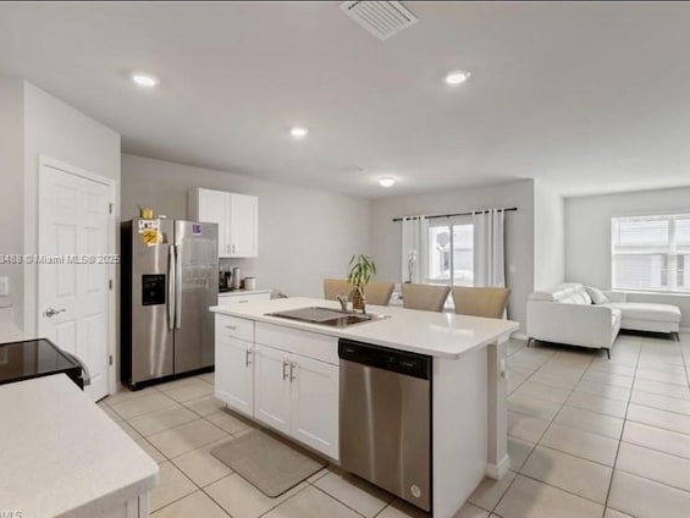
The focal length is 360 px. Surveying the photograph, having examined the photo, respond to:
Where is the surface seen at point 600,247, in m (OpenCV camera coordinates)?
(5.01, -0.23, 6.80)

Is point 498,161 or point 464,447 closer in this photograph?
point 464,447

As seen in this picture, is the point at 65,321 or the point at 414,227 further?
the point at 414,227

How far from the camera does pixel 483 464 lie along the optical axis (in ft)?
7.08

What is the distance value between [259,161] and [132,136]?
1413 millimetres

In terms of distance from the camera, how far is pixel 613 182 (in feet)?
18.7

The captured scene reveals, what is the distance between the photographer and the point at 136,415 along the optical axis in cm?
308

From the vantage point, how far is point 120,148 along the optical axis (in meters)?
3.83

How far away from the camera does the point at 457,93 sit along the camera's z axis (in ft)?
8.61

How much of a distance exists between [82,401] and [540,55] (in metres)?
2.76

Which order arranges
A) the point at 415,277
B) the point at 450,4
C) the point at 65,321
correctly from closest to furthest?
1. the point at 450,4
2. the point at 65,321
3. the point at 415,277

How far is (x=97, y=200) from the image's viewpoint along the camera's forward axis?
333 cm

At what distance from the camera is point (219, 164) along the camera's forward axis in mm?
4721

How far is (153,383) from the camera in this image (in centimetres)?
382

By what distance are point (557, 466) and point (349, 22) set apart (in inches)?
116

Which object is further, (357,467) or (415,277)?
(415,277)

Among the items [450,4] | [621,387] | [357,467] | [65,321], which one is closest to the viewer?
[450,4]

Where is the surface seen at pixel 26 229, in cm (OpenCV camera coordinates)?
(-224, -21, 260)

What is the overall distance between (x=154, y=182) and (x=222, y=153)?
992 mm

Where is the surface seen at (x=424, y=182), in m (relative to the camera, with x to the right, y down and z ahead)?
(1.33, -1.27, 5.88)

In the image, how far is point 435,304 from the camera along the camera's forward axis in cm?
332

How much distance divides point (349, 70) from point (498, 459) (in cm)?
266

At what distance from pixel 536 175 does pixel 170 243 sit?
502cm
